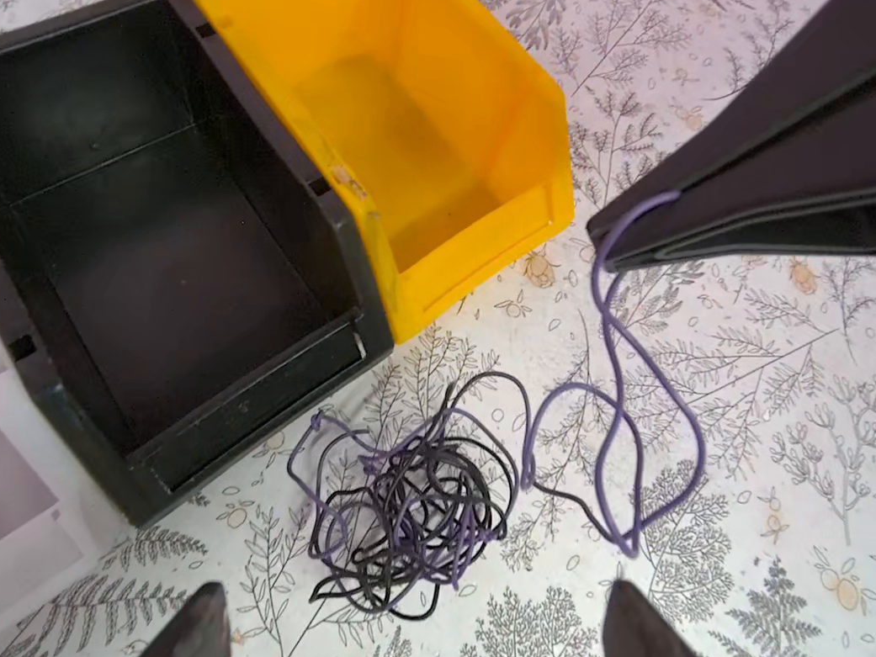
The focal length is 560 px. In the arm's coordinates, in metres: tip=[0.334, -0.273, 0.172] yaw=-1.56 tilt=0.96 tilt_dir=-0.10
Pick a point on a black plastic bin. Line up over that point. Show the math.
Black plastic bin: at (156, 235)
Going straight down, the gripper lands at: (371, 600)
Error right in the picture ~ -0.112 m
Error up in the picture ~ 0.149 m
Picture right, in the arm's axes = (cos(yaw), sin(yaw)) = (cos(-1.56), sin(-1.56)) = (0.011, -1.000)
Picture up, in the arm's axes = (-sin(yaw), cos(yaw)) = (1.000, 0.011)
Move = error right * picture right + error up * picture up = -0.112 * (0.011, -1.000) + 0.149 * (1.000, 0.011) = (0.148, 0.114) m
New position = tip + move = (0.334, -0.273) + (0.148, 0.114) = (0.482, -0.159) m
Distance to move = sqrt(0.148**2 + 0.114**2) = 0.187 m
Already lined up (within 0.02 m)? 0.187 >= 0.02, so no
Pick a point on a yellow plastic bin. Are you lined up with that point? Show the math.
Yellow plastic bin: at (414, 99)
Going straight down, the gripper lands at: (371, 600)
Error right in the picture ~ 0.015 m
Error up in the picture ~ 0.249 m
Picture right, in the arm's axes = (cos(yaw), sin(yaw)) = (cos(-1.56), sin(-1.56)) = (0.011, -1.000)
Picture up, in the arm's axes = (-sin(yaw), cos(yaw)) = (1.000, 0.011)
Move = error right * picture right + error up * picture up = 0.015 * (0.011, -1.000) + 0.249 * (1.000, 0.011) = (0.249, -0.012) m
New position = tip + move = (0.334, -0.273) + (0.249, -0.012) = (0.583, -0.285) m
Distance to move = sqrt(0.249**2 + (-0.012)**2) = 0.249 m
Lined up (within 0.02 m)? 0.249 >= 0.02, so no
